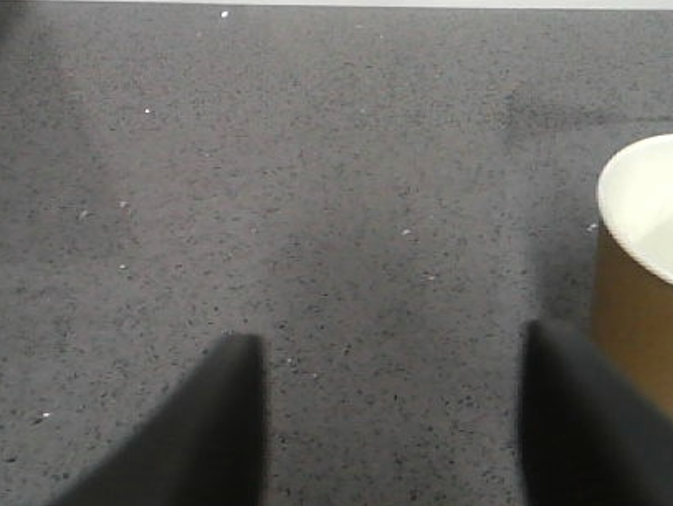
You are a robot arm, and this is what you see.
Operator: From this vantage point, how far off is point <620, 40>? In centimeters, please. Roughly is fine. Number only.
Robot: 61
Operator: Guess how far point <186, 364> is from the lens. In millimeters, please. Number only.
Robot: 396
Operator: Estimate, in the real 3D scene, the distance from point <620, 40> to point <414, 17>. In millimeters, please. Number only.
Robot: 165
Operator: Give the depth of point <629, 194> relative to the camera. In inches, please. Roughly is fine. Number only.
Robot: 12
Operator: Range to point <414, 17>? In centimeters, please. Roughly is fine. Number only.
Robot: 64
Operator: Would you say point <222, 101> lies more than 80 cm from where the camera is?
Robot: no
